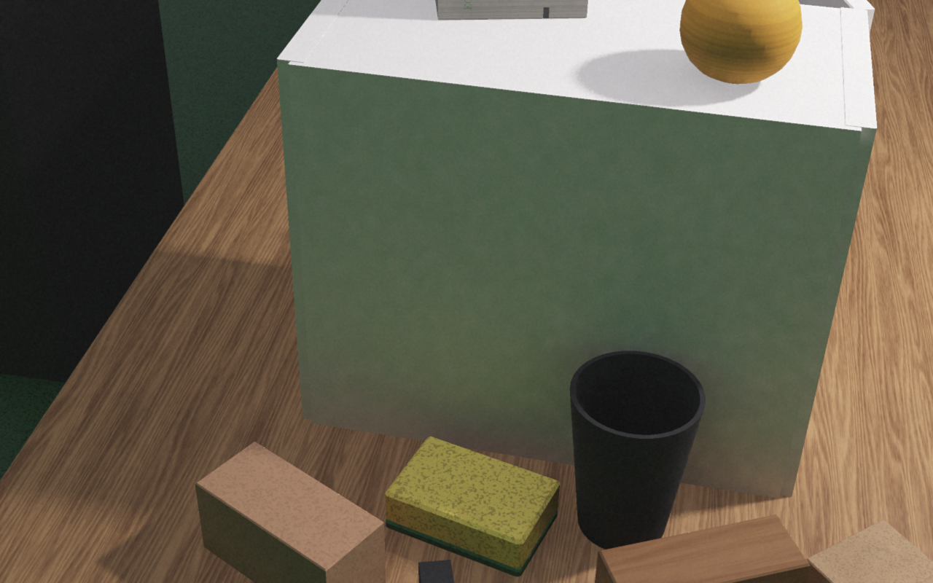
Q1. Can you tell me which is farther away, the surface at [278, 39] or the sponge at [472, 505]? Answer in a sentence.
A1. The surface at [278, 39] is the more distant one.

Q2. How far is the box at [286, 524] from where the picture was taken, in m? Round it. Answer in a sentence.
A2. The box at [286, 524] sits about 0.72 m away.

Q3. Can you tell how far the cup at [629, 464] is from the camera, in m? Round it. Tell me briefly.
A3. Estimated at 0.73 m.

Q4. depth from camera for the surface at [634, 44]
Use m. Round it. Tell me briefly.
A4. 0.74 m.

Q5. Work out how far the box at [286, 524] is from the surface at [305, 12]. Use m. Round it. Tell me briefly.
A5. Roughly 2.94 m in a straight line.

Q6. I want to know how far the surface at [876, 303] is from the camera. Use m. Round it. Tell me briefly.
A6. Roughly 0.99 m from the viewpoint.

Q7. Could you check if the surface at [830, 1] is closer to the camera than 0.39 m?
A7. Nope.

Q8. whats closer to the camera the surface at [305, 12] or the surface at [652, 402]
Answer in a sentence.
A8. The surface at [652, 402] is nearer the lens.

